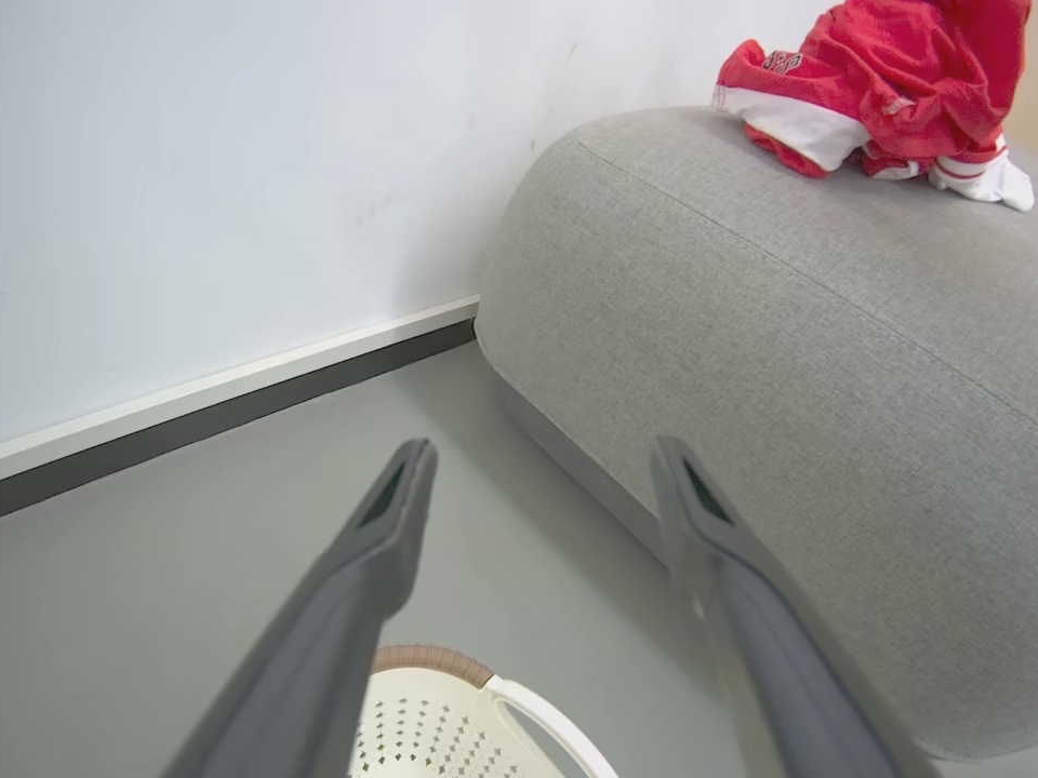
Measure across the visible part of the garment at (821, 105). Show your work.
Real span ~ 19.5 cm
Opposite edges: (714, 105), (1010, 105)
Span in pixels = 1010 - 714 = 296 px
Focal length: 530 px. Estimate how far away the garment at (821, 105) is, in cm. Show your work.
Depth = focal length * real span / span in pixels = 530 * 19.5 / 296 = 34.9 cm
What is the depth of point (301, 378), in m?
0.555
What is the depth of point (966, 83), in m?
0.320
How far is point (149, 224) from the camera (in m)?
0.370
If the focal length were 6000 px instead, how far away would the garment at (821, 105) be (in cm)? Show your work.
Depth = focal length * real span / span in pixels = 6000 * 19.5 / 296 = 395.3 cm
